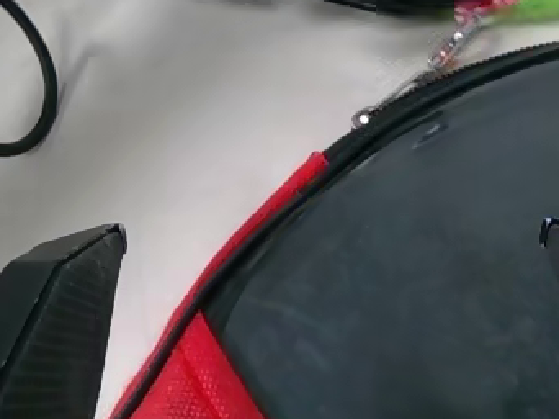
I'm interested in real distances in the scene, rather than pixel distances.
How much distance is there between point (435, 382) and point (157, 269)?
0.313ft

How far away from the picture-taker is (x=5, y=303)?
7.2 cm

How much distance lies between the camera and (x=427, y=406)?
0.493ft

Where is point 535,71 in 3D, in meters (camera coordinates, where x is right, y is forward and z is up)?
(0.071, 0.180, 0.039)

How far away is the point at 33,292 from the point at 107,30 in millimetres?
216

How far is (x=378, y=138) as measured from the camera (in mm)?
179

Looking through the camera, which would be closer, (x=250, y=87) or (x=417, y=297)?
(x=417, y=297)

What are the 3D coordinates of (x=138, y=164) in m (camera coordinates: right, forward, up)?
(-0.051, 0.230, 0.016)

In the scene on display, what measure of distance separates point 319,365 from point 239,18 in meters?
0.149

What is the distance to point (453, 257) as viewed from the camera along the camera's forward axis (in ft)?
0.539

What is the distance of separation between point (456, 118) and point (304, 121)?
0.191ft

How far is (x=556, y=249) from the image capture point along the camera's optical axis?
10.4cm

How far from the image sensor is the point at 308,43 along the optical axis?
0.776 feet

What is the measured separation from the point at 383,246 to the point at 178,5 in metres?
0.150

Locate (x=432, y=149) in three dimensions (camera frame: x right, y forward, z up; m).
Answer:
(0.042, 0.177, 0.016)

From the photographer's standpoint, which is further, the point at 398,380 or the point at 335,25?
the point at 335,25

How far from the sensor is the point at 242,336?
0.161 metres

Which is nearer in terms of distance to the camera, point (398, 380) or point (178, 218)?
point (398, 380)

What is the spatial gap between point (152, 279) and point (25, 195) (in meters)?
0.067

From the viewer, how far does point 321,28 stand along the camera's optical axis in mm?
237

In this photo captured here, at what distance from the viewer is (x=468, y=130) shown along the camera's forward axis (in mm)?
178
